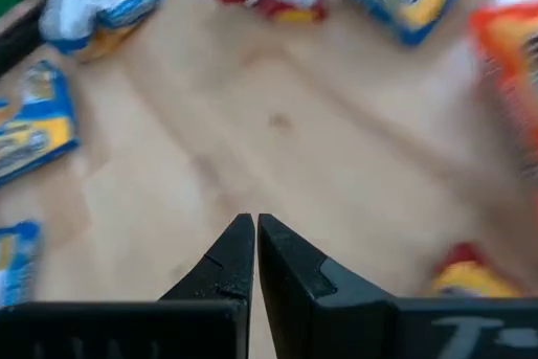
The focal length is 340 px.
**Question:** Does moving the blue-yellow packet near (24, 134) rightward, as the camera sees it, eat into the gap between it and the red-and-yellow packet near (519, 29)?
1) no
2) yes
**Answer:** 2) yes

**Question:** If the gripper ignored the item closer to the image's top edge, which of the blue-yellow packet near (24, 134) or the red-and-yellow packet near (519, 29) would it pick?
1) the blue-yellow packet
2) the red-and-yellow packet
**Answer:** 1) the blue-yellow packet

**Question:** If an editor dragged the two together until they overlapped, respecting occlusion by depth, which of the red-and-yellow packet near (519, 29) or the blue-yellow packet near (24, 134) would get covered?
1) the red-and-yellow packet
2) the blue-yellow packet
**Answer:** 2) the blue-yellow packet

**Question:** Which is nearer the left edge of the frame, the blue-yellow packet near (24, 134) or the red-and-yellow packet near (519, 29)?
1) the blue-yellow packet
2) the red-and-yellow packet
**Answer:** 1) the blue-yellow packet

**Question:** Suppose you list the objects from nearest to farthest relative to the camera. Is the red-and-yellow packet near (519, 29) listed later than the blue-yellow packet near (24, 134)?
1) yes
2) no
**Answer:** 2) no

